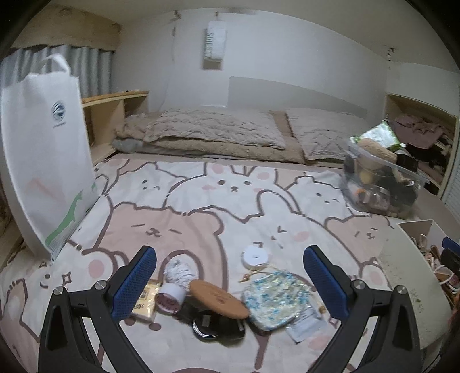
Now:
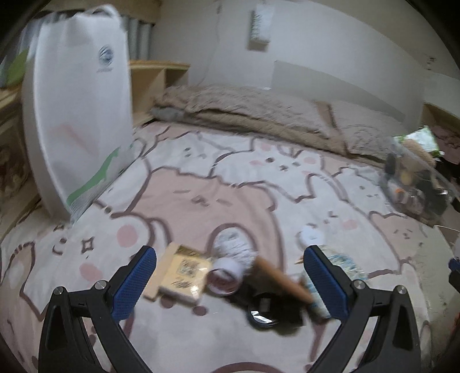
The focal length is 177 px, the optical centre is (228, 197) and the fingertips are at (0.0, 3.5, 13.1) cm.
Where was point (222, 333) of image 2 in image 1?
[174, 344]
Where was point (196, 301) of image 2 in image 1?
[149, 319]
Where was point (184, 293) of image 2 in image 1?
[139, 313]
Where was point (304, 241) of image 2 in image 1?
[246, 261]
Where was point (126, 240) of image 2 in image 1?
[96, 272]
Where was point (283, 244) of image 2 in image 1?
[226, 265]
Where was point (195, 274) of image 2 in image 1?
[147, 297]
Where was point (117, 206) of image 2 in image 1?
[86, 243]
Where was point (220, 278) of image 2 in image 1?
[169, 299]
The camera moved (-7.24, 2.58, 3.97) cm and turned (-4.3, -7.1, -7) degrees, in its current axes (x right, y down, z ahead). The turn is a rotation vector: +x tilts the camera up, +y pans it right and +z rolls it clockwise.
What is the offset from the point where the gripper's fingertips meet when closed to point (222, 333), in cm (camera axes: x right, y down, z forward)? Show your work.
In image 1: (174, 344)
Lens distortion: too large to triangulate
Estimated depth ~ 16.5 cm
Right of the camera ~ -0.7 cm
Down from the camera ~ 16.3 cm
From the fingertips = (right, down, depth) - fingertips = (-0.7, 16.3, 16.5) - (0.0, 3.5, 13.1) = (-0.7, 12.8, 3.4) cm
Between the fingers? no
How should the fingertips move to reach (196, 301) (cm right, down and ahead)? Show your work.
In image 1: (149, 319)
Lens distortion: too large to triangulate
Estimated depth ~ 18.3 cm
Right of the camera ~ -3.8 cm
Down from the camera ~ 12.5 cm
From the fingertips = (right, down, depth) - fingertips = (-3.8, 12.5, 18.3) - (0.0, 3.5, 13.1) = (-3.8, 9.0, 5.2) cm
Between the fingers? no
